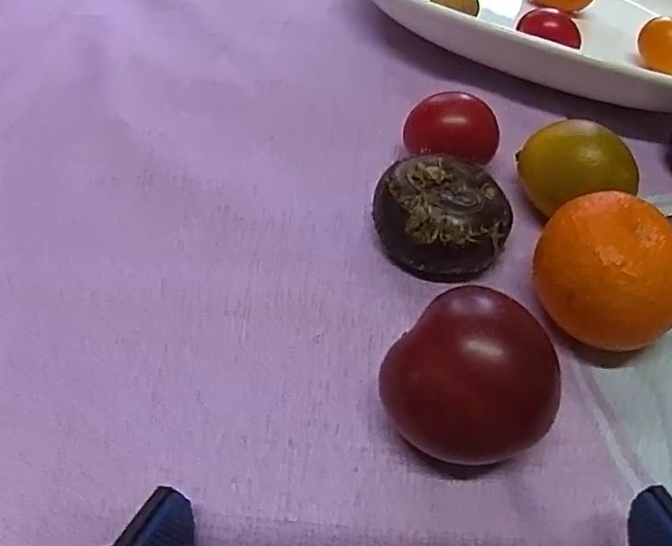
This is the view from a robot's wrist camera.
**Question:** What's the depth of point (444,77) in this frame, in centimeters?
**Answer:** ~24.0 cm.

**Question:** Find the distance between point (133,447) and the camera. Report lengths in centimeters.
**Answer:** ~12.6 cm.

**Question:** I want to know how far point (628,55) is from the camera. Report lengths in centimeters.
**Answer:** ~27.0 cm.

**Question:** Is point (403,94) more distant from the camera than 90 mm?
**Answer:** Yep.

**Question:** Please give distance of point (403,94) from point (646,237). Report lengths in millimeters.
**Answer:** ~130 mm.

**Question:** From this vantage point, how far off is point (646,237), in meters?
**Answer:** ~0.129 m.

